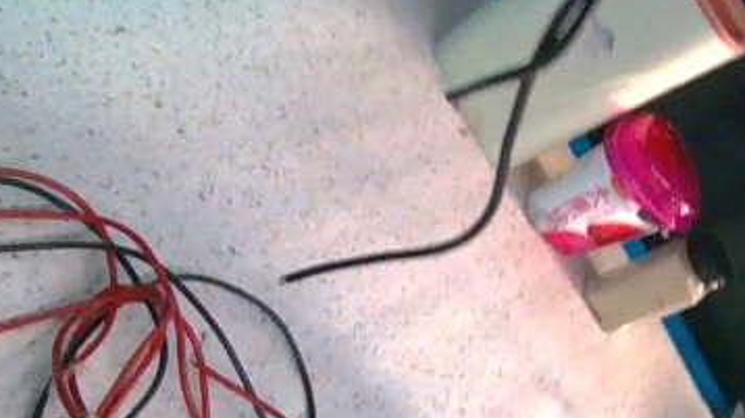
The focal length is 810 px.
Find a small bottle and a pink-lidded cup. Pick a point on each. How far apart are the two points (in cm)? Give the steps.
Small bottle: at (681, 273), depth ≈ 59.8 cm
Pink-lidded cup: at (631, 190), depth ≈ 57.0 cm
Gap in the image plane ≈ 7.5 cm
Depth gap = 59.8 − 57.0 = 2.8 cm
Straight-line distance = √(gap in the image plane² + depth gap²) = √(7.5² + 2.8²) = 8.0 cm
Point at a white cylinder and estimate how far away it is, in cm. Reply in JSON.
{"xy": [662, 28], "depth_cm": 53.0}
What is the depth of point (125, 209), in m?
0.375
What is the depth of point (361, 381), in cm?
43.6
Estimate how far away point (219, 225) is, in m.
0.411
